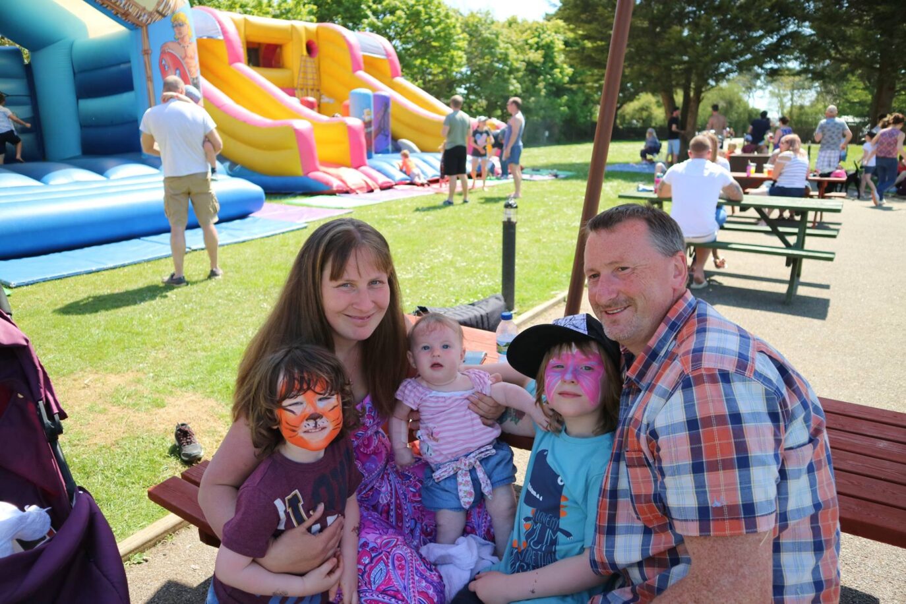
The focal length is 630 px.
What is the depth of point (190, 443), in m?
3.818
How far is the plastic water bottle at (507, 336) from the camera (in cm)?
355.3
